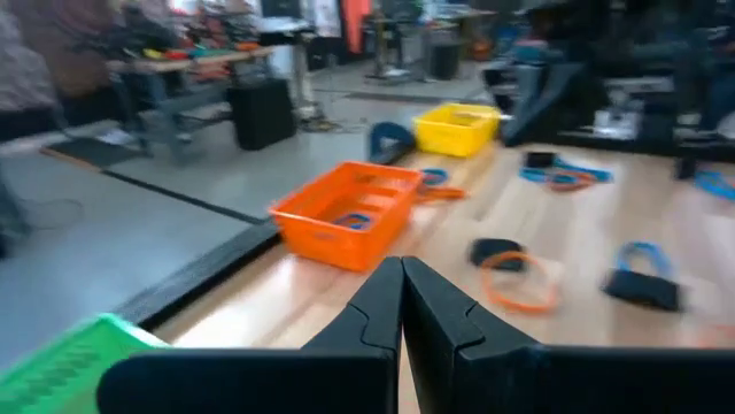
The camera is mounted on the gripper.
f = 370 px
Q1. Relative to the green basket located at <49, 385>, is steering to the left a move toward or away from it?
(A) toward
(B) away from
A1. A

Q2. For the green basket located at <49, 385> to come early in a sideways sweep across the picture, which side should the sweep start on, right or left?
(A) right
(B) left
A2. B

